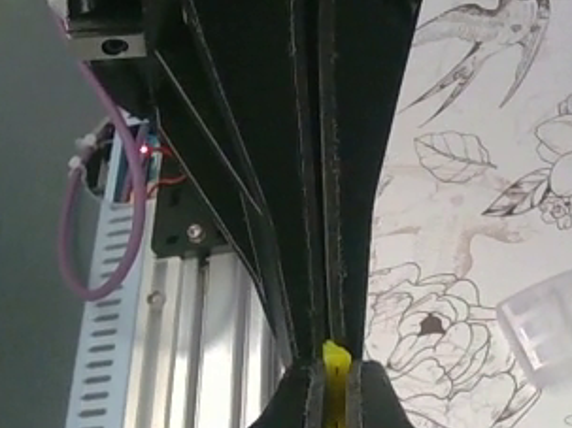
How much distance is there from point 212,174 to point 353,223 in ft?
0.155

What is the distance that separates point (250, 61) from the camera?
5.20 inches

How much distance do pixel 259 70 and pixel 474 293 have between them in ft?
1.057

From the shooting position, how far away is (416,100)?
0.519 meters

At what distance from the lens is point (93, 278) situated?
0.521 metres

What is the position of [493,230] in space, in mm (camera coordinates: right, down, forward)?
(126, 10, 444)

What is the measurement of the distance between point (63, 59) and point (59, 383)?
12.26 inches

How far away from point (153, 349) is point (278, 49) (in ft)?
1.201

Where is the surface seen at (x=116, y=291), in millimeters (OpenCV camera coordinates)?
(-114, 53, 508)

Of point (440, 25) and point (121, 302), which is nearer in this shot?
point (121, 302)

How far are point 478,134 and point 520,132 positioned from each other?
0.027 meters

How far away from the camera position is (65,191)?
581 mm

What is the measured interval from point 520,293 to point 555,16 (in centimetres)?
21.9

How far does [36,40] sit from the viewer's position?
0.702 metres

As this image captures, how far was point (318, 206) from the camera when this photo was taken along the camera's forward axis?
0.469ft

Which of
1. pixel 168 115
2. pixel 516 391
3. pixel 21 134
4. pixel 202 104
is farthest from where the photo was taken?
pixel 21 134

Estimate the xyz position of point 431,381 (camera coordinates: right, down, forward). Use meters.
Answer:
(0.081, 0.094, 0.404)

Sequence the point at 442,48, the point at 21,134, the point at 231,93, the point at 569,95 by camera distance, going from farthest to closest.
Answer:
1. the point at 21,134
2. the point at 442,48
3. the point at 569,95
4. the point at 231,93

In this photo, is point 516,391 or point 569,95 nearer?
point 516,391

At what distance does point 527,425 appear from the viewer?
374 millimetres

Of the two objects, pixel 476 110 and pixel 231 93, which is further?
pixel 476 110

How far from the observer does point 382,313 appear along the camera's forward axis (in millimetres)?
436

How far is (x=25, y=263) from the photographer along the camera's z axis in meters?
0.553
